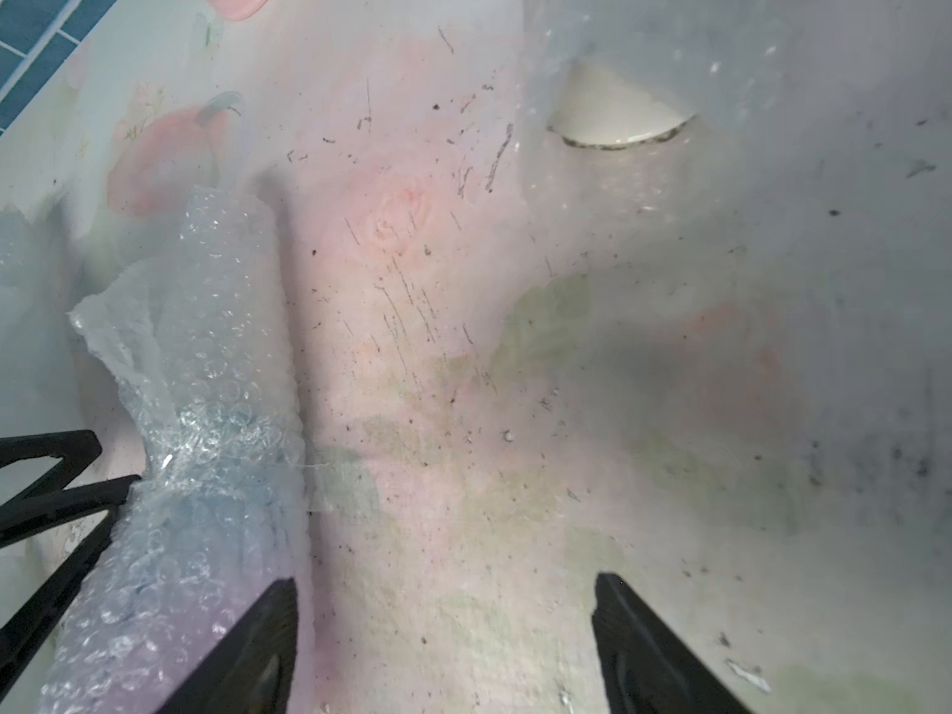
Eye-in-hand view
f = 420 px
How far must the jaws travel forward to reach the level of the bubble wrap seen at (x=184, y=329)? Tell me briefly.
I'd say 10.9 centimetres.
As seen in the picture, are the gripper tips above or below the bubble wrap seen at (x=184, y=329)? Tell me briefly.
The gripper tips appear below the bubble wrap seen at (x=184, y=329) in the picture.
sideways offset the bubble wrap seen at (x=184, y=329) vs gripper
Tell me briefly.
Around 11.4 centimetres left.
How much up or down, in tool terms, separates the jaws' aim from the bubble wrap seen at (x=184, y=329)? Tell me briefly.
A correction of 1.4 centimetres up.
